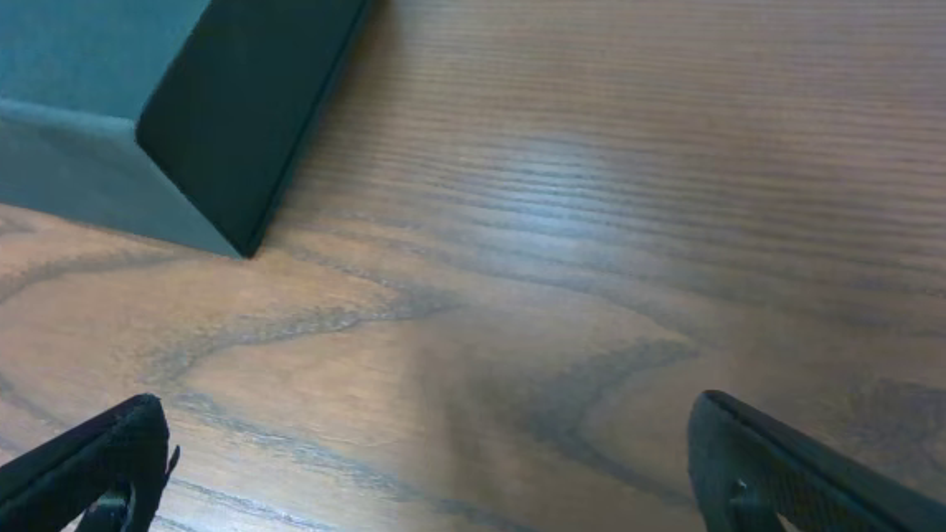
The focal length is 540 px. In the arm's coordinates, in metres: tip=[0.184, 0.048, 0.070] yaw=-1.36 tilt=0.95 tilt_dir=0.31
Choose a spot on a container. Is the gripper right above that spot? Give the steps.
Container: at (113, 60)
Where the gripper would land: (456, 480)
Error right in the picture ≈ -0.092 m
Error up in the picture ≈ 0.106 m
Picture right, in the arm's axes = (cos(yaw), sin(yaw)) = (cos(-1.36), sin(-1.36)) = (0.209, -0.978)
Picture up, in the arm's axes = (-sin(yaw), cos(yaw)) = (0.978, 0.209)
Move = error right × picture right + error up × picture up = -0.092 × (0.209, -0.978) + 0.106 × (0.978, 0.209) = (0.084, 0.112) m
Target = tip + move = (0.184, 0.048) + (0.084, 0.112) = (0.268, 0.160) m
Distance to move = √(0.084² + 0.112²) = 0.140 m
Lined up (within 0.02 m)? 0.140 ≥ 0.02, so no
